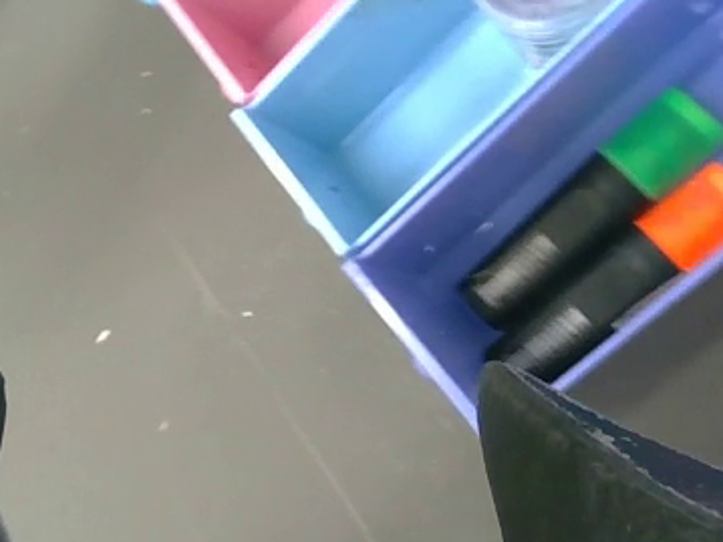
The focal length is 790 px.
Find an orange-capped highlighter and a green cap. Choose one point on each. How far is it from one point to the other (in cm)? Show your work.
Orange-capped highlighter: at (713, 208), depth ≈ 26.7 cm
Green cap: at (673, 138), depth ≈ 27.3 cm
Offset in the image plane ≈ 2.7 cm
Depth offset = 27.3 - 26.7 = 0.6 cm
Total distance = sqrt(offset in the image plane^2 + depth offset^2) = sqrt(2.7^2 + 0.6^2) = 2.8 cm
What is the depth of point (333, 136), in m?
0.348
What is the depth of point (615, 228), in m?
0.283
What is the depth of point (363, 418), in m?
0.341
